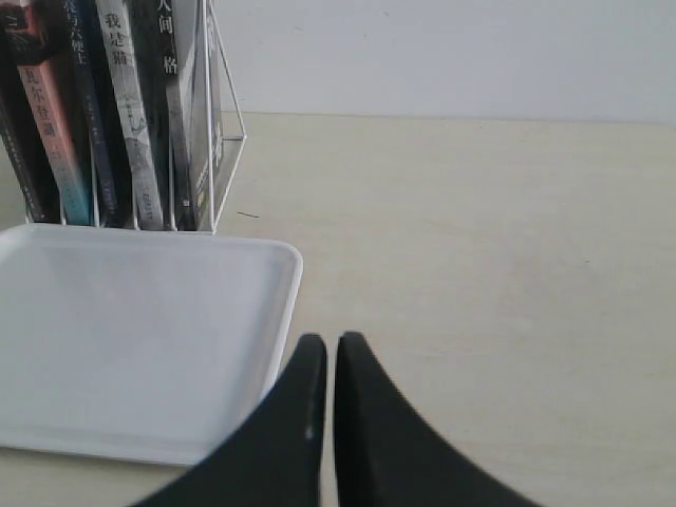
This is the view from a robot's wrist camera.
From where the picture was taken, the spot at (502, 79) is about 0.625 m away.
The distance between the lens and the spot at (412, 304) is 0.388 m.
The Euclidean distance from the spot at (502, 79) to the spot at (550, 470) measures 0.468 m.
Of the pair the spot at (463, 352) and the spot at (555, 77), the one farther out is the spot at (555, 77).
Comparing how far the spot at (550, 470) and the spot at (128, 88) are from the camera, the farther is the spot at (128, 88).
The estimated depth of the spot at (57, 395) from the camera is 0.321 m.
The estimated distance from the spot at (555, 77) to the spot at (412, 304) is 0.386 m.
